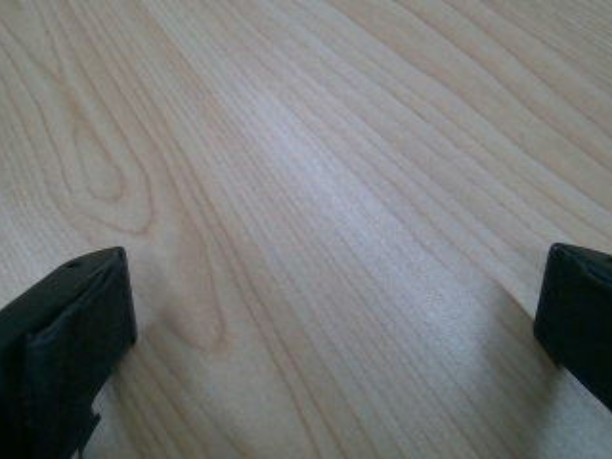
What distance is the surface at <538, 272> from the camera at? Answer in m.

0.104

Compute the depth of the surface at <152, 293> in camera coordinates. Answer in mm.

99

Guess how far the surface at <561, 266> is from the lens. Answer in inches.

3.1

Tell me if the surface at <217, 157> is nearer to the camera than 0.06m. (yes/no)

no

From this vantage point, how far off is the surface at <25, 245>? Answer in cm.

10.4

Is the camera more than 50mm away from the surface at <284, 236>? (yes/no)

yes

